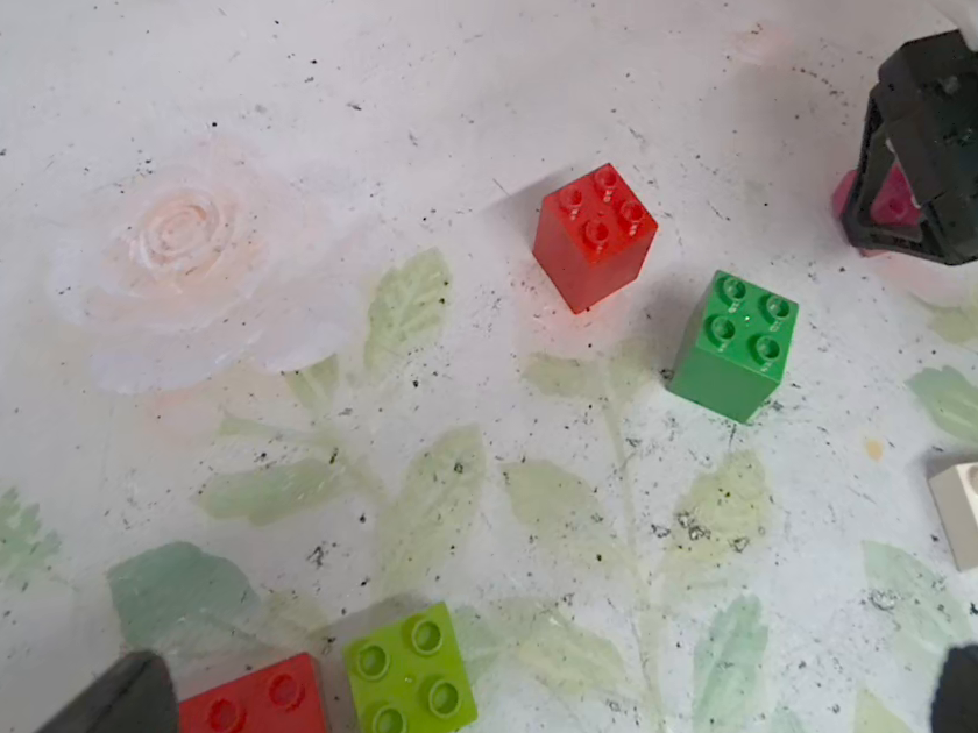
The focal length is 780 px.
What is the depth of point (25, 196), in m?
0.300
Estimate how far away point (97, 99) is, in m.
0.326
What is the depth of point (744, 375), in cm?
26.5
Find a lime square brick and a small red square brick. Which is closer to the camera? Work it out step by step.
Lime square brick: at (406, 663), depth ≈ 22.2 cm
Small red square brick: at (593, 236), depth ≈ 27.8 cm
Compare the depths: 22.2 < 27.8
Closer: lime square brick
